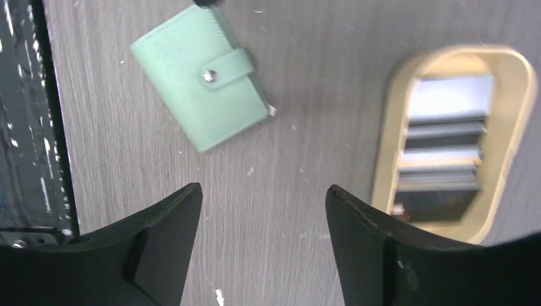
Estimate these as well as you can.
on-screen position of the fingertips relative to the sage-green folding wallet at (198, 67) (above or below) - Below.
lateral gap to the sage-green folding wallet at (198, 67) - Left 5.2 centimetres.
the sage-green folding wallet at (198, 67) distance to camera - 22.0 centimetres.
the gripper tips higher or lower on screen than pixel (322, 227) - Higher.
